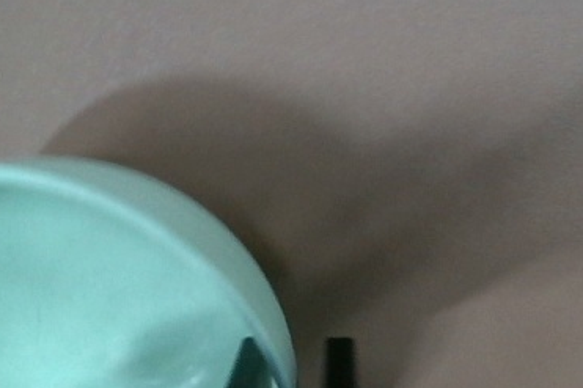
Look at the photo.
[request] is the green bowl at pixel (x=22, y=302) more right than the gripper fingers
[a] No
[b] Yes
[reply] [a] No
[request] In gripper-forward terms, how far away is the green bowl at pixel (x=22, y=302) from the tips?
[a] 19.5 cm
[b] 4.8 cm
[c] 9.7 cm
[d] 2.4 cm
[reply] [d] 2.4 cm
